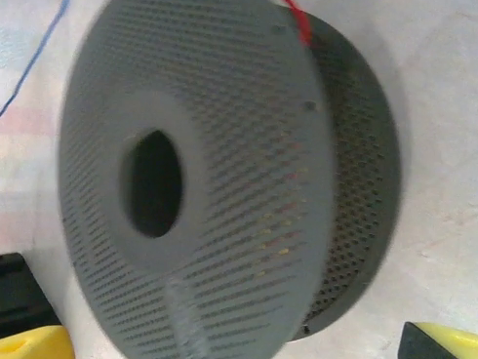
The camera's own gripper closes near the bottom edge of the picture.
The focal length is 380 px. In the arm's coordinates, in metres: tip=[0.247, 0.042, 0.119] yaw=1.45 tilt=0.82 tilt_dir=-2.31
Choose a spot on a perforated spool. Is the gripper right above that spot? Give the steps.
Perforated spool: at (206, 188)
Where the gripper would land: (317, 306)
Offset right in the image ~ -0.049 m
Offset up in the image ~ 0.038 m
Image right, in the arm's axes = (cos(yaw), sin(yaw)) = (cos(1.45), sin(1.45)) = (0.121, 0.993)
Image up, in the arm's axes = (-sin(yaw), cos(yaw)) = (-0.993, 0.121)
Move = offset right * image right + offset up * image up = -0.049 * (0.121, 0.993) + 0.038 * (-0.993, 0.121) = (-0.044, -0.044) m
Goal = tip + move = (0.247, 0.042) + (-0.044, -0.044) = (0.203, -0.002) m
Length of the move = sqrt((-0.044)**2 + (-0.044)**2) = 0.062 m
Lined up (within 0.02 m)? 0.062 >= 0.02, so no
